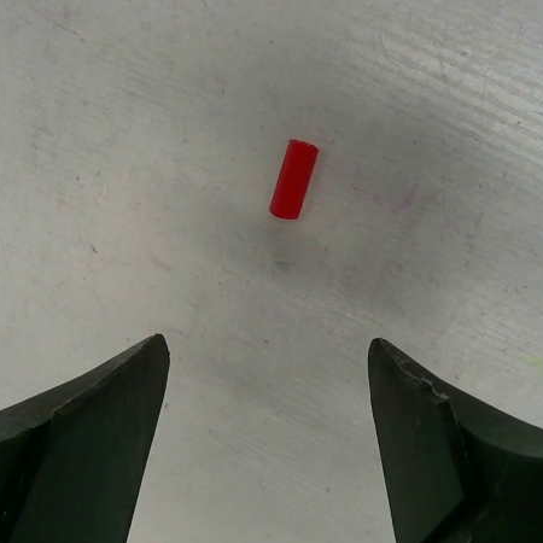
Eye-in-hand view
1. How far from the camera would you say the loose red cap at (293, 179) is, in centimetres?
about 18.8 centimetres
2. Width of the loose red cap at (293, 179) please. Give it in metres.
about 0.012 metres
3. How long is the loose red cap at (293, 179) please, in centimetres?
about 3.1 centimetres
